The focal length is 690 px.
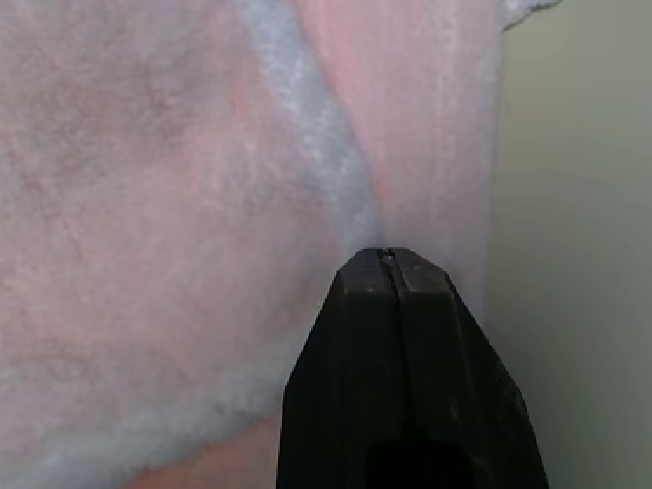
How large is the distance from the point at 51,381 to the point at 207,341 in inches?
1.73

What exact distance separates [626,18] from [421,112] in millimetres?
51

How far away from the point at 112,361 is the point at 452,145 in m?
0.103

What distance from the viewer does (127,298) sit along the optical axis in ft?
0.598

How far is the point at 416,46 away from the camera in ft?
0.572

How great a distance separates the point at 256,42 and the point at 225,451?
0.103 meters

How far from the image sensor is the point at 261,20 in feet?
0.575

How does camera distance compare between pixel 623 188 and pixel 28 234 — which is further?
pixel 28 234

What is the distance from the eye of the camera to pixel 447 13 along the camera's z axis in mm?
173

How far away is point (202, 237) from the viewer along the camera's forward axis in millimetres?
180

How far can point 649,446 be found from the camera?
0.117 m

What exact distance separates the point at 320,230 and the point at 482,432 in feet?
0.270

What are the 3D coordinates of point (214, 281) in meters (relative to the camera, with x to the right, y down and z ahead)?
(-0.029, 0.009, 0.178)

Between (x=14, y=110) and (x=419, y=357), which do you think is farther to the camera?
(x=14, y=110)

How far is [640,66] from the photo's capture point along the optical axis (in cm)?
13.8

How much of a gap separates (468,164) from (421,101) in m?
0.021

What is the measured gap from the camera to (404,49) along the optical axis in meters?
0.175

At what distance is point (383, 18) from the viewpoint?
176 mm

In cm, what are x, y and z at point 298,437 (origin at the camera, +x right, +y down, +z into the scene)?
(-0.4, 2.9, 10.5)

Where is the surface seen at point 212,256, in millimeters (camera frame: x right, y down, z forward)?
(-29, 3, 179)

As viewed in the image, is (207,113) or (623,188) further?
(207,113)
